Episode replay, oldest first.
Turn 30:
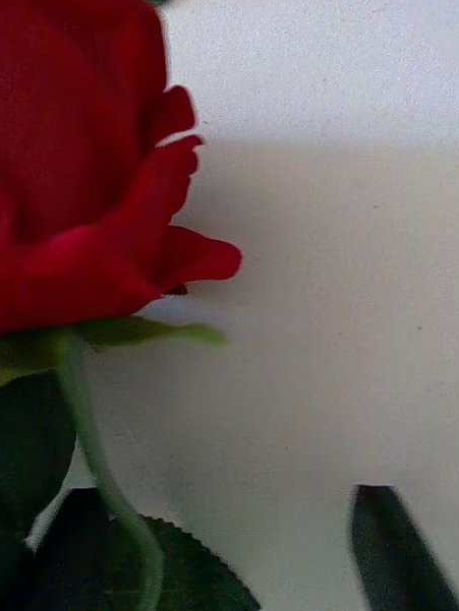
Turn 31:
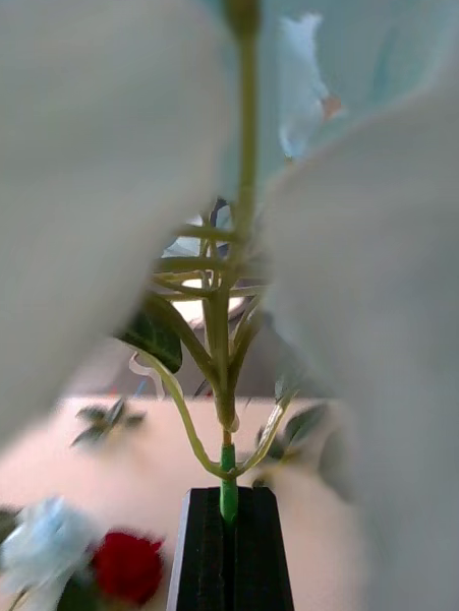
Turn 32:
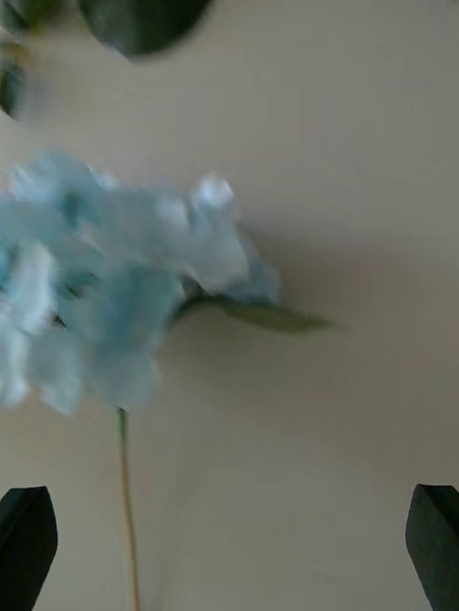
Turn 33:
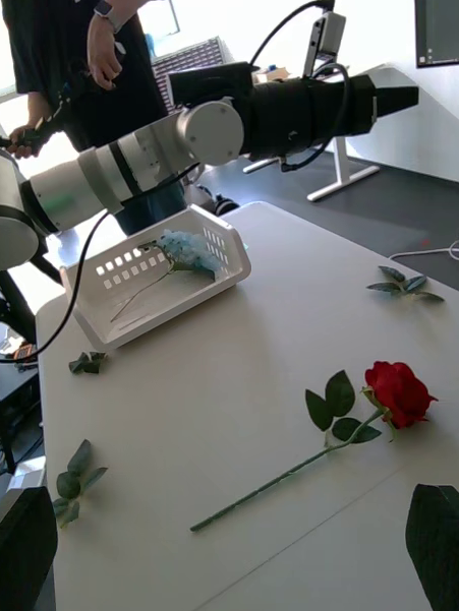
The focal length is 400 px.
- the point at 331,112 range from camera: 46.0 centimeters
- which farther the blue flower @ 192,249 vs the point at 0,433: the point at 0,433
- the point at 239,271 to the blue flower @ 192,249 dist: 14.5 centimeters
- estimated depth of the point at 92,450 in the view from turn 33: 62.5 centimeters
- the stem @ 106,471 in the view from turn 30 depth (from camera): 11.7 centimeters
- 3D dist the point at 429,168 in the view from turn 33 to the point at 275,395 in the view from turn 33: 254.5 centimeters
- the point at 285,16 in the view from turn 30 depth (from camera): 12.3 centimeters
